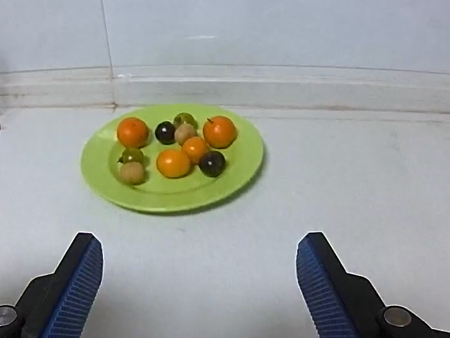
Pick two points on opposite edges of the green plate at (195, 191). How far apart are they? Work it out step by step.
True size: about 21.6 cm
Opposite edges: (80, 162), (263, 155)
Apparent size = sqrt((263 - 80)^2 + (162 - 155)^2) = 183 px
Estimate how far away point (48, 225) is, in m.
0.387
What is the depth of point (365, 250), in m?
0.336
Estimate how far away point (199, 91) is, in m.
0.580
